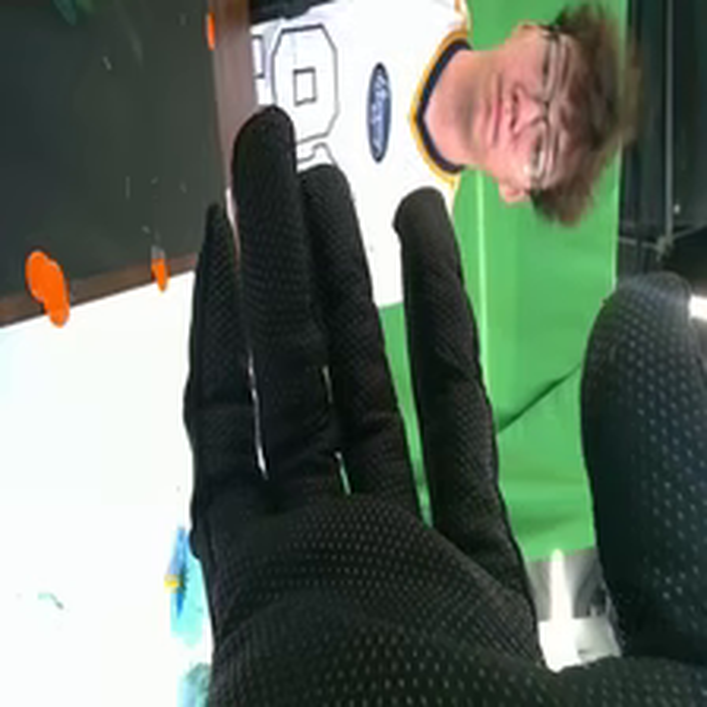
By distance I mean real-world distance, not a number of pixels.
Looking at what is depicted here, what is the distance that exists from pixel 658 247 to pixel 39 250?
3036 mm

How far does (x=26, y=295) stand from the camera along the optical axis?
153mm

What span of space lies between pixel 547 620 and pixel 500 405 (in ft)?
6.454

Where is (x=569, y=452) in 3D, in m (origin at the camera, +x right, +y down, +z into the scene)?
(0.841, 0.227, 1.401)

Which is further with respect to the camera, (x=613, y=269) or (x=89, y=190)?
(x=613, y=269)

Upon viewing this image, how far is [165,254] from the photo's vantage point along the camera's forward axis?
248 mm

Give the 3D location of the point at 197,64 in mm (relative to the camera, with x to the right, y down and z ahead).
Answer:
(-140, -141, 311)

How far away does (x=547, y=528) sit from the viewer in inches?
55.84

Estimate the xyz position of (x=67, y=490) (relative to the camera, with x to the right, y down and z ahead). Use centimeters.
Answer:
(-13.6, 3.7, 16.6)

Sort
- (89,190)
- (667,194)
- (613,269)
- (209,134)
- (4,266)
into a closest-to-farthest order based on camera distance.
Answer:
(4,266) → (89,190) → (209,134) → (613,269) → (667,194)

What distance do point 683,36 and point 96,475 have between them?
2.991 meters

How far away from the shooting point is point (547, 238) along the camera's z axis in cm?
138.5

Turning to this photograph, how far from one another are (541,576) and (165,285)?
313.0 cm

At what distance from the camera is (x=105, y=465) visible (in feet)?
0.616

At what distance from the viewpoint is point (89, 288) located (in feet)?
0.605

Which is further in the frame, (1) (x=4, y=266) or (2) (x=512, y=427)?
(2) (x=512, y=427)

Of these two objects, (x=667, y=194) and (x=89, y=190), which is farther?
(x=667, y=194)

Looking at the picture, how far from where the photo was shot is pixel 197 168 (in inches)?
11.75

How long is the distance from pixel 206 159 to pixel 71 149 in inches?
5.62

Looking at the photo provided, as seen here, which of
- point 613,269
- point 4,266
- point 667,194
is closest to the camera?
point 4,266

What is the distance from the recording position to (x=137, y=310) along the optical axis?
8.53 inches

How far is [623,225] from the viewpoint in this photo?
235.8 cm

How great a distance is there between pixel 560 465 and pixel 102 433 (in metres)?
1.556
